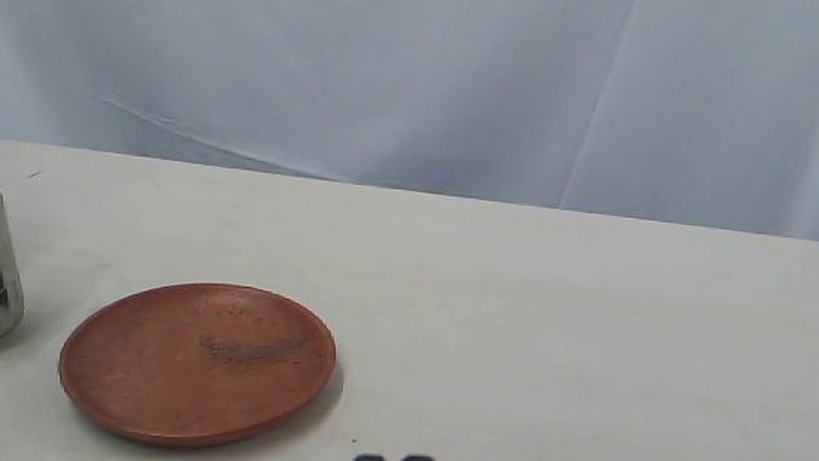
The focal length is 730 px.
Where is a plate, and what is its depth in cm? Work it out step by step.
Location: (196, 363)
Endpoints: (58, 365), (336, 365)
Size in pixels = 336 - 58 = 278 px
Real size ~ 15.2 cm
Depth = focal length * real size / size in pixels = 730 * 15.2 / 278 = 39.9 cm
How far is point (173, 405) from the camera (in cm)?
39.4
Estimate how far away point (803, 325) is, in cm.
52.8
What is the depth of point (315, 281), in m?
0.532
